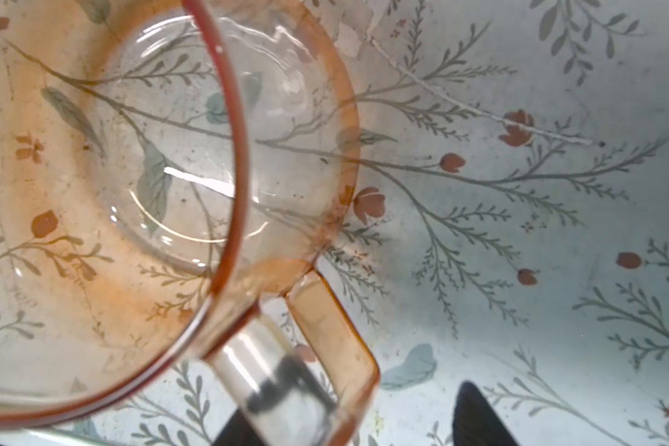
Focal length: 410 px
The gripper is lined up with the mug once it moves 10 centimeters left and 4 centimeters up.
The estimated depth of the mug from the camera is 14 centimeters.
